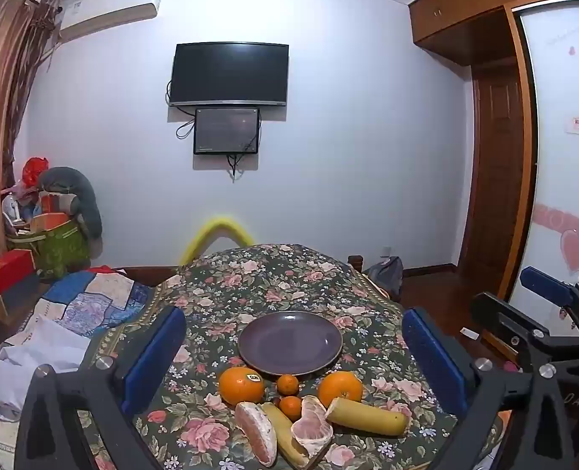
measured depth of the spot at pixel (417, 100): 1.70 meters
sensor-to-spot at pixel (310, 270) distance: 0.85 meters
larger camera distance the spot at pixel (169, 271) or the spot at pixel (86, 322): the spot at pixel (169, 271)
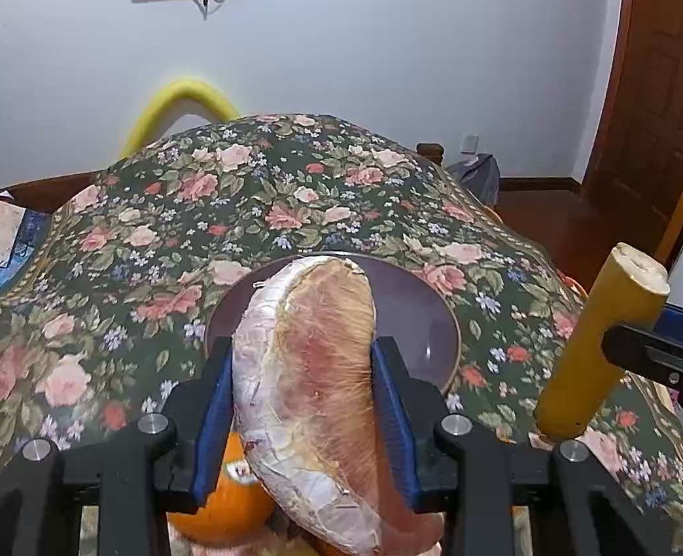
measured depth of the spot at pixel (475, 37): 1.44 meters
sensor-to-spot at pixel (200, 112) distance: 1.31 meters
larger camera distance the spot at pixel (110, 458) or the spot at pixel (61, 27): the spot at pixel (61, 27)
